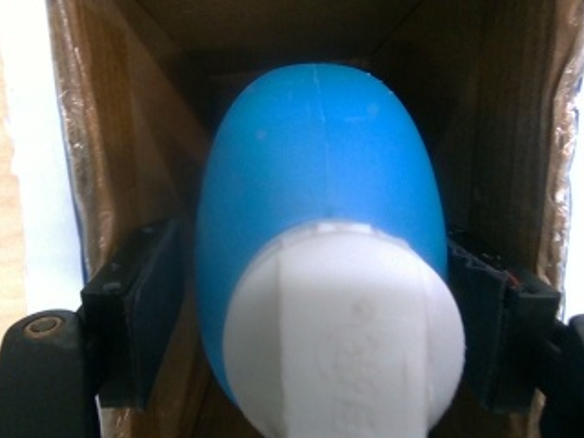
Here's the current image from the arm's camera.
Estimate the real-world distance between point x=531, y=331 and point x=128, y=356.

0.069 m

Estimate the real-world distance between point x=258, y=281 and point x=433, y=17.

0.113 m

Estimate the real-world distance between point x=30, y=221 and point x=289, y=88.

0.243 m

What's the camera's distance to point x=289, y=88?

0.082 m

